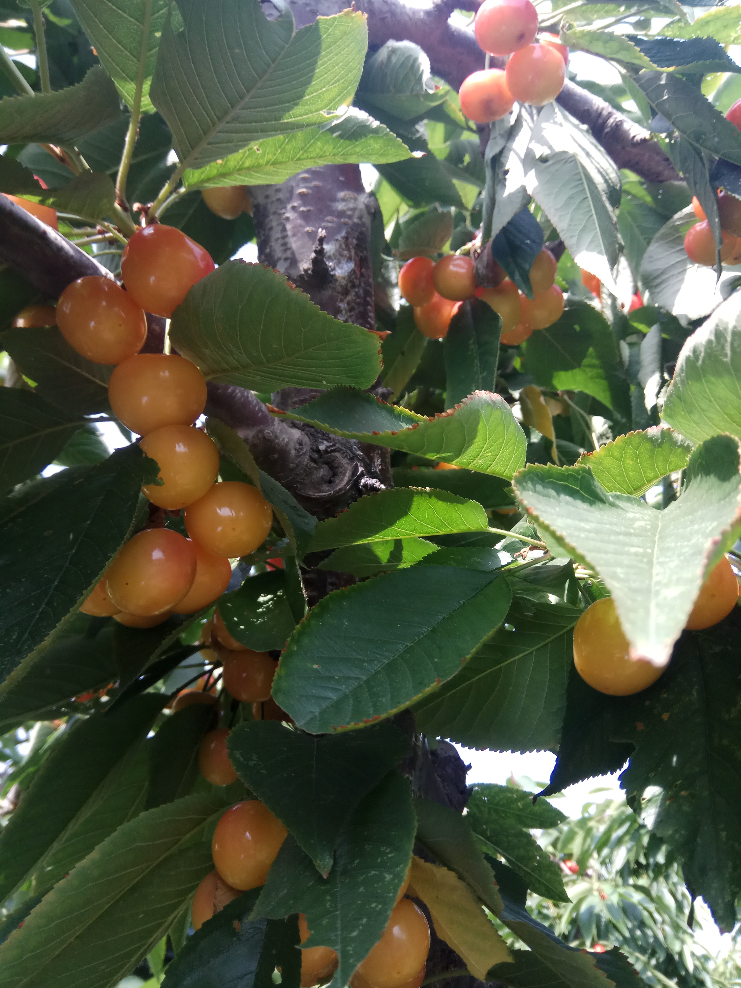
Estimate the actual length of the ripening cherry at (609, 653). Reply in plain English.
Taking its longest dimension, the ripening cherry at (609, 653) measures about 2.2 cm.
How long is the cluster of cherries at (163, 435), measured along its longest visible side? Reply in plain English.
The actual length of the cluster of cherries at (163, 435) is close to 9.6 cm.
